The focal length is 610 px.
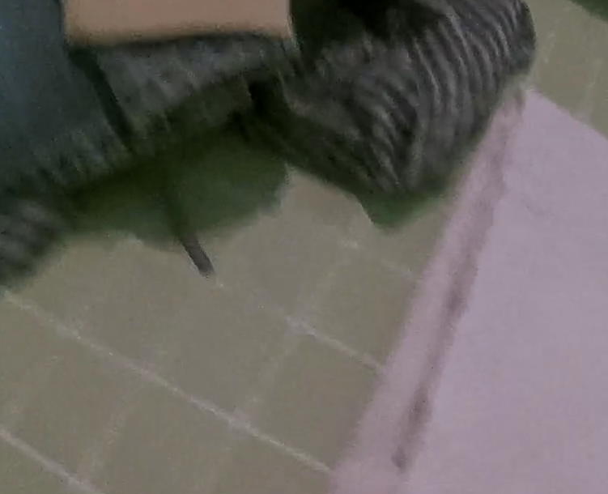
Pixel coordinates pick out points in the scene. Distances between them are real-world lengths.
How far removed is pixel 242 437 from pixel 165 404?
0.030 metres

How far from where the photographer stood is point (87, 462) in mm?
188

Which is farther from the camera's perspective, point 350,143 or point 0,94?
point 350,143

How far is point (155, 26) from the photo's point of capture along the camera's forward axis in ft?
0.676

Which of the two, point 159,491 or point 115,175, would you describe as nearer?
point 159,491

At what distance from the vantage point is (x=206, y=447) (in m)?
0.197

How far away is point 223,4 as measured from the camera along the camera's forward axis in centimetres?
20.9

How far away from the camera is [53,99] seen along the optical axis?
21.5cm

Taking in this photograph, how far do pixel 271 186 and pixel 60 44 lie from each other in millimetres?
114

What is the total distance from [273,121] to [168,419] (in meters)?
0.142

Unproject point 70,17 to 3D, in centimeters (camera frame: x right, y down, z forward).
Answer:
(-8.8, -9.1, 20.8)

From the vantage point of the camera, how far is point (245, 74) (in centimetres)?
22.0

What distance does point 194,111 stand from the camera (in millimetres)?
223

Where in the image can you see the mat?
(39, 395)

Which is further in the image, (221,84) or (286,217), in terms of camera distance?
(286,217)

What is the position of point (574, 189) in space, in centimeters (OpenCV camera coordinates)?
(14.4, -3.7, 30.9)

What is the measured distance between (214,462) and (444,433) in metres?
0.084

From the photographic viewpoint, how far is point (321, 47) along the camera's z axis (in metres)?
0.299
